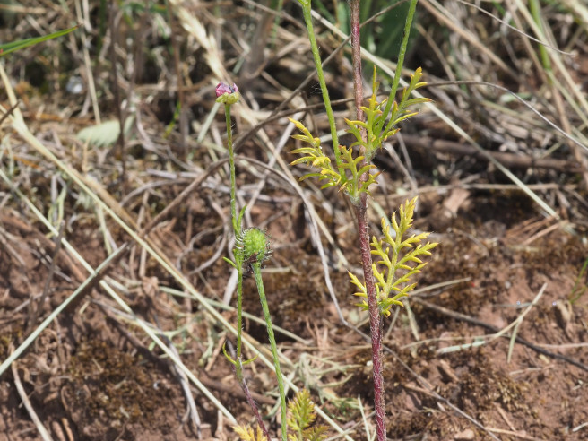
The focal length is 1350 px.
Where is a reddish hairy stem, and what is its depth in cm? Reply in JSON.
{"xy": [377, 373], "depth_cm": 42.9}
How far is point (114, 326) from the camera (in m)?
0.587
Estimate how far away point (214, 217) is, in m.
0.639
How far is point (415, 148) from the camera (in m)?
0.685
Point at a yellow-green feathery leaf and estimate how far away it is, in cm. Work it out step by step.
Position in the image: (396, 259)
Endpoints: (381, 312), (416, 198)
Size in pixels = sqrt((416 - 381)^2 + (312 - 198)^2) = 119 px
Real size: about 3.8 cm
Distance from the camera = focal length * real size / size in pixels = 1350 * 3.8 / 119 = 43.1 cm
